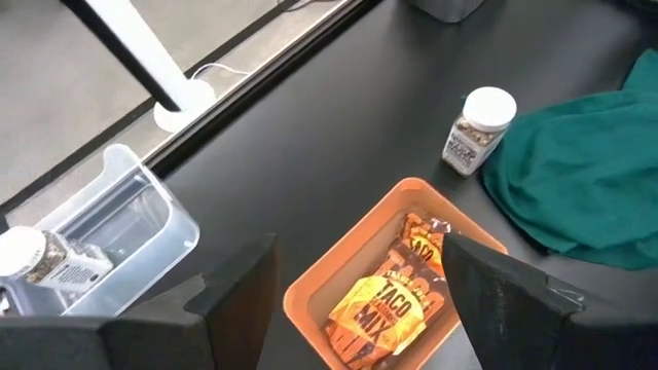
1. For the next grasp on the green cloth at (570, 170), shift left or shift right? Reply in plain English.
The green cloth? right.
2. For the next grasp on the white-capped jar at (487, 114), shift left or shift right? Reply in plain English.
The white-capped jar at (487, 114)? right.
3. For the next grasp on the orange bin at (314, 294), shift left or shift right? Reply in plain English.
The orange bin? left.
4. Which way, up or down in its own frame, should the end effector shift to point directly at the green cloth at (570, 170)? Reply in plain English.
The gripper should go down.
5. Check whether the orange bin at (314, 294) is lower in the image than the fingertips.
Yes.
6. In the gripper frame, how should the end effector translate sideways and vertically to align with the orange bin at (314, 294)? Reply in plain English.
It's 3.0 cm to the left and 17.3 cm down in the gripper's frame.
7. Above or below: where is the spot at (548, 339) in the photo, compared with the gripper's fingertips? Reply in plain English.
In the photo, the spot at (548, 339) is below the gripper's fingertips.
